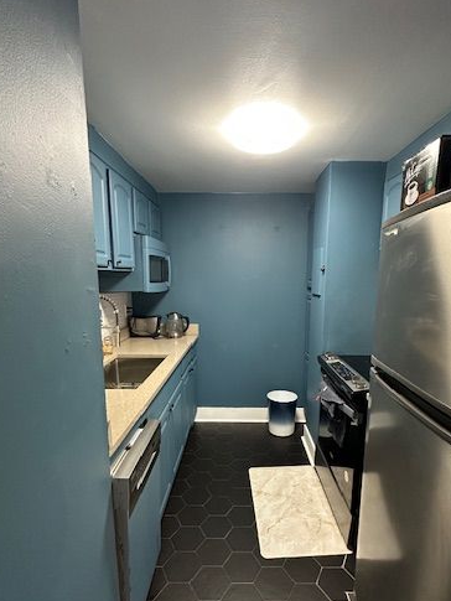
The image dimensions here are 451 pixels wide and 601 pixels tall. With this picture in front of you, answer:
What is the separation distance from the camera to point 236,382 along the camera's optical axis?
345 centimetres

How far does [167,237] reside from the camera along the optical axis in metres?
3.43

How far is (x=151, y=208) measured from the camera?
10.0ft

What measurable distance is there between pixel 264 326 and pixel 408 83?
2348 mm

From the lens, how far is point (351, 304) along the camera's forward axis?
2438 millimetres

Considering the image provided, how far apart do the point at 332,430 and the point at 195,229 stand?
7.64ft

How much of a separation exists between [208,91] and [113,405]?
1458mm

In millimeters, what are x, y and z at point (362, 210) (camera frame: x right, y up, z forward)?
(1011, 650, 2415)

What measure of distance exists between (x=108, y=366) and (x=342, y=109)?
6.68ft

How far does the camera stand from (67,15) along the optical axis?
0.95 m

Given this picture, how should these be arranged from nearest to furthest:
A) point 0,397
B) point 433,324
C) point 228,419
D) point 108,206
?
point 0,397 < point 433,324 < point 108,206 < point 228,419

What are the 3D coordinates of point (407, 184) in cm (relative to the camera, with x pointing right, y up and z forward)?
(70, 44, 126)

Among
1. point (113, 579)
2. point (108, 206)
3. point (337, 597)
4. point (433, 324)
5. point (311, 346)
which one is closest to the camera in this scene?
point (433, 324)

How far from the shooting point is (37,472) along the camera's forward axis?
2.30ft

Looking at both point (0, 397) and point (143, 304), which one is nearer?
point (0, 397)

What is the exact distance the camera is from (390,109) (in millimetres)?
1655

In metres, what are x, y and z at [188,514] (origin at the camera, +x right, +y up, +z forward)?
(-0.23, -1.39, 1.99)

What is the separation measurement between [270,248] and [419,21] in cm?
231

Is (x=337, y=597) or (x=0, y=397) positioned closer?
(x=0, y=397)

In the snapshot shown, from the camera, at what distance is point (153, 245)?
8.99 ft

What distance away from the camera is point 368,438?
126 centimetres

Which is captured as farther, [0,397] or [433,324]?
[433,324]

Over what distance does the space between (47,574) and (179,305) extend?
2.80m
